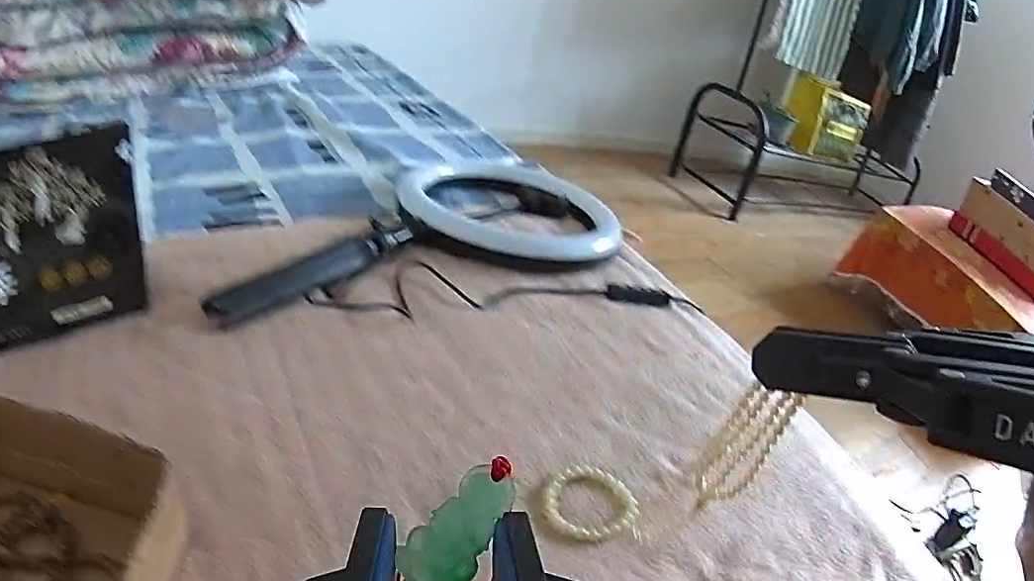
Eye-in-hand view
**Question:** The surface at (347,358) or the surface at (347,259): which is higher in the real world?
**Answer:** the surface at (347,259)

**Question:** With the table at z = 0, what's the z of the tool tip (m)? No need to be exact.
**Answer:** around 0.17 meters

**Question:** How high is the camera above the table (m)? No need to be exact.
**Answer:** around 0.28 meters

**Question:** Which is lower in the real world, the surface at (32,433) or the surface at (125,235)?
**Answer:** the surface at (32,433)

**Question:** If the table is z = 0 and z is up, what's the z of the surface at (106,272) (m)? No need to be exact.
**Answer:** around 0.05 meters

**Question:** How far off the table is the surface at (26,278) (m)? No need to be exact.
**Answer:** around 0.06 meters

